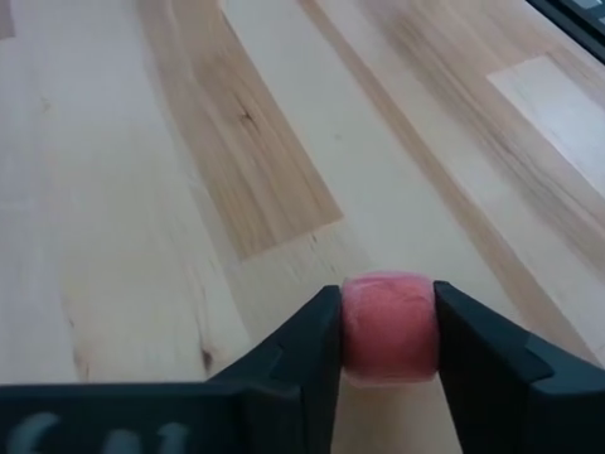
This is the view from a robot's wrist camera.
the surface at <499, 434> range from camera: 64 mm
the surface at <585, 120> z distance from camera: 159 mm
depth of the surface at <25, 329>: 130 mm
the surface at <546, 295>-to-surface at <170, 27> depth gap: 86 mm
distance camera to the surface at <140, 120>: 175 mm
